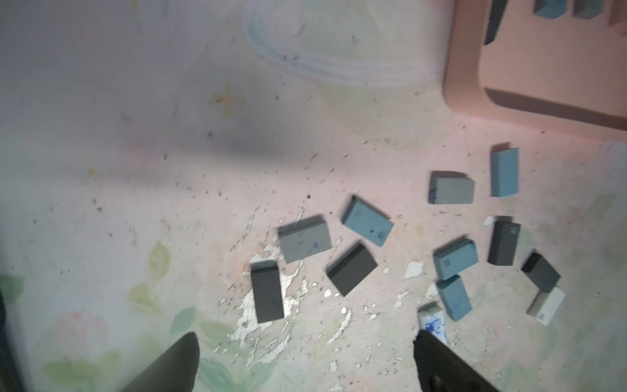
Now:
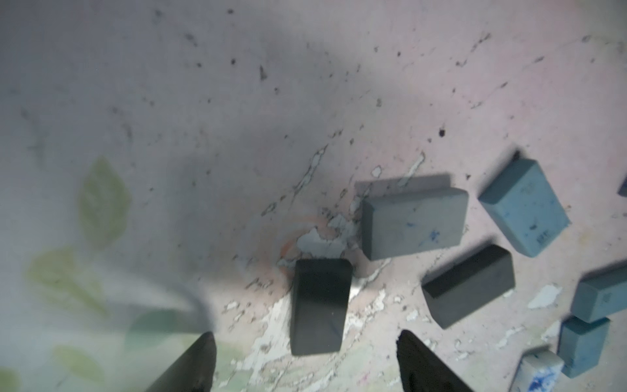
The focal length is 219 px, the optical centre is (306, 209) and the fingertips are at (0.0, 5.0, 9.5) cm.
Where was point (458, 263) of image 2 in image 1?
[344, 257]
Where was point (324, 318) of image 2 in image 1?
[269, 298]
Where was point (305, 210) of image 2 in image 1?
[250, 245]
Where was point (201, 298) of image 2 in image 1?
[207, 298]
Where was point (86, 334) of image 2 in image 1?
[153, 326]
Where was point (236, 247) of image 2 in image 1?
[220, 269]
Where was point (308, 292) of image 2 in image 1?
[256, 285]
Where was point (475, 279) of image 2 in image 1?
[349, 264]
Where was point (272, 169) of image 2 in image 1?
[231, 230]
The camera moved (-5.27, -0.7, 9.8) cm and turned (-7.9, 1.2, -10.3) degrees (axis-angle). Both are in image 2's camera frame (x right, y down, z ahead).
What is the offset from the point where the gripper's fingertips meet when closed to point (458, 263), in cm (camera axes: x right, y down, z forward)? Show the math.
Match in image 1: (344, 257)
Lens distortion: small
Without the rotation = (344, 257) rotated by (7.9, -1.2, 10.3) degrees = (332, 232)
Shift in x = 332 - 458 = -126 px
Pixels from centre = 332 - 306 = 26 px
Depth = (focal length · move right - pixels from centre · move ahead) / shift = (219 · (-5.27) - 26 · 9.8) / (-126) = (-1154.13 - 254.8) / (-126) = -1408.93 / (-126) = 11.2 cm
Right of the camera ≈ 7.8 cm
Down from the camera ≈ 2.5 cm
Offset = (right, down, depth) - fingertips = (7.8, 2.5, 11.2) - (0.0, 5.0, 9.5) = (7.8, -2.5, 1.7) cm
Between the fingers? no
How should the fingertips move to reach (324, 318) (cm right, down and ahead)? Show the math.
Match in image 1: (269, 298)
Lens distortion: small
Without the rotation = (269, 298) rotated by (7.9, -1.2, 10.3) degrees = (254, 257)
Shift in x = 254 - 324 = -70 px
Pixels from centre = 254 - 306 = -52 px
Depth = (focal length · move right - pixels from centre · move ahead) / shift = (219 · (-5.27) - (-52) · 9.8) / (-70) = (-1154.13 - (-509.6)) / (-70) = -644.53 / (-70) = 9.2 cm
Right of the camera ≈ 0.8 cm
Down from the camera ≈ 4.2 cm
Offset = (right, down, depth) - fingertips = (0.8, 4.2, 9.2) - (0.0, 5.0, 9.5) = (0.8, -0.8, -0.3) cm
Between the fingers? yes
